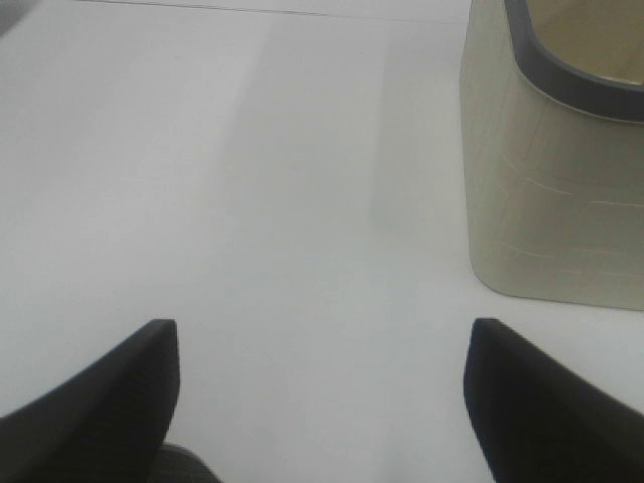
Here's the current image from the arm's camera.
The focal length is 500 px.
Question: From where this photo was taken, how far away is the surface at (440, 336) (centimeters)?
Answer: 37.2 cm

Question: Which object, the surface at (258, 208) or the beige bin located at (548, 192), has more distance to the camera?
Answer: the surface at (258, 208)

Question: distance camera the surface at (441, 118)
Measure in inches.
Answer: 20.9 in

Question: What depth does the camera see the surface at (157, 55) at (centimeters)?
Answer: 60.1 cm

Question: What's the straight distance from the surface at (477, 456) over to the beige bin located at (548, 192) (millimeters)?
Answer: 168 mm

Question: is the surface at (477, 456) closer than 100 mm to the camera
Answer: no

